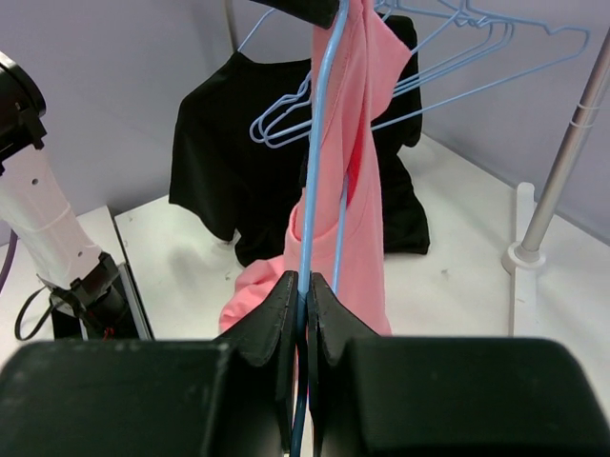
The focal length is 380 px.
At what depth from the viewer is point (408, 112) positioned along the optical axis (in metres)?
0.669

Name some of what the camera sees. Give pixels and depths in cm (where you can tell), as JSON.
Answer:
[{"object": "hanging t-shirt", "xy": [356, 190], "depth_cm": 21.8}, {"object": "hanger wire", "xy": [315, 142]}]

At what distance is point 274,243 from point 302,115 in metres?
0.217

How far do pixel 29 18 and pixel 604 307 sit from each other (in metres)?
0.947

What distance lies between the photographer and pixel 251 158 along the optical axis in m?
0.584

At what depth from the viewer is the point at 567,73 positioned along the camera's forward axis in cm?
59.3

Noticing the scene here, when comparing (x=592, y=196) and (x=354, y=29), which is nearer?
(x=354, y=29)

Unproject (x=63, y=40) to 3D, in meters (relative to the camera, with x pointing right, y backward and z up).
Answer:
(-0.376, -0.586, 0.295)

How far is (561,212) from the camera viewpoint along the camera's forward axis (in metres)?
0.685

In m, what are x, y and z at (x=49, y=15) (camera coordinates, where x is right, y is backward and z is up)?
(-0.381, -0.560, 0.319)

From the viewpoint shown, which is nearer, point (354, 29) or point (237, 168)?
point (354, 29)

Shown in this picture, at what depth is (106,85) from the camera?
2.141 ft

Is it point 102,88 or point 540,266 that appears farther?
point 102,88

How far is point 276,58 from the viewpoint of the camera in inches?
30.91

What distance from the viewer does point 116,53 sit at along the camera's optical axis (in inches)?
24.91

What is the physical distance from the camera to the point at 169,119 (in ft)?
2.445

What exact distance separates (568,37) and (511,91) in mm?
126

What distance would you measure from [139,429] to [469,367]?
28 mm
